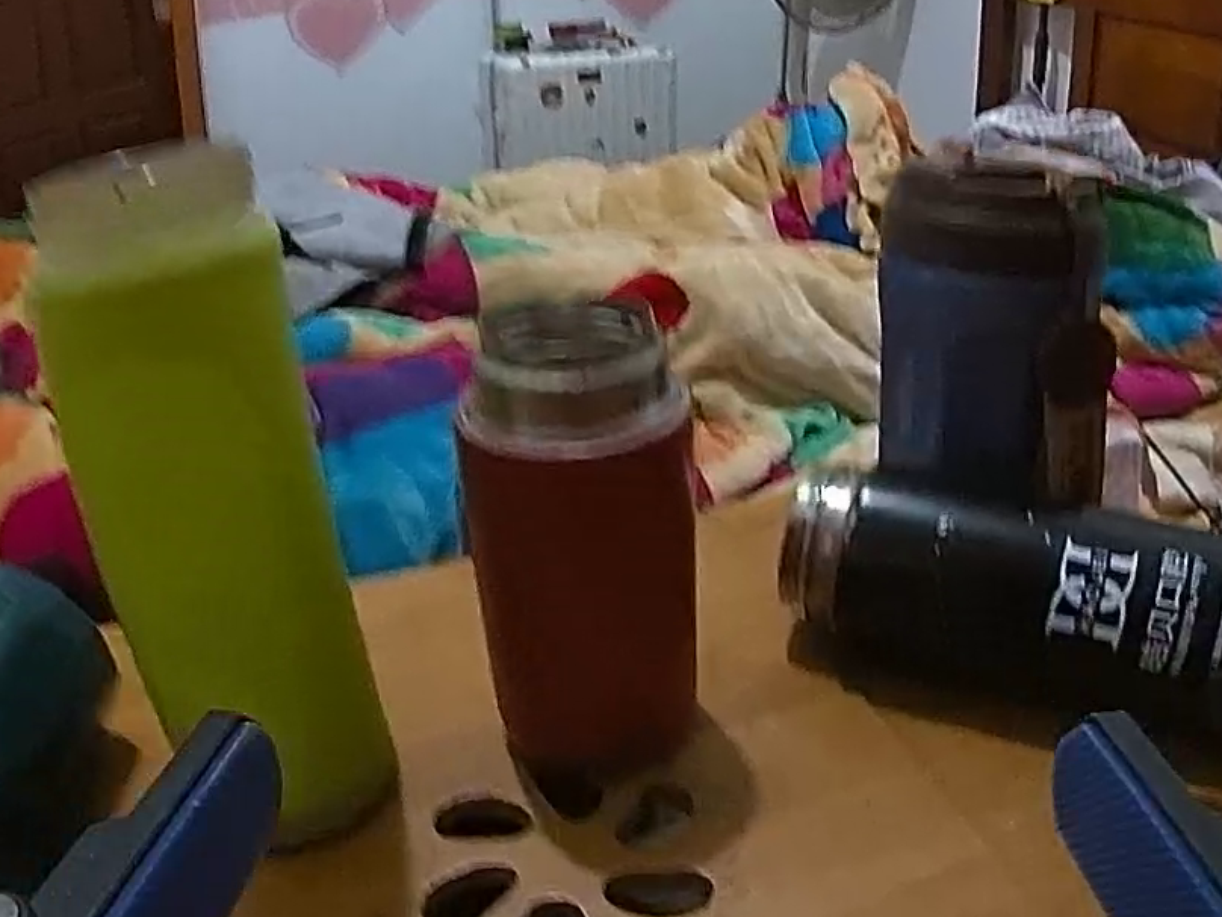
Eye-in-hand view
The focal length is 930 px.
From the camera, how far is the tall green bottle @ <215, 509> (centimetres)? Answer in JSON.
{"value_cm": 18.6}
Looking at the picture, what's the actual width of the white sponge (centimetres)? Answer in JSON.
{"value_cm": null}
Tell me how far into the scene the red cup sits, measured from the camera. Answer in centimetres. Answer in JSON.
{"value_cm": 22.1}
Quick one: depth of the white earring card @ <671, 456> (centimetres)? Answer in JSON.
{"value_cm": null}
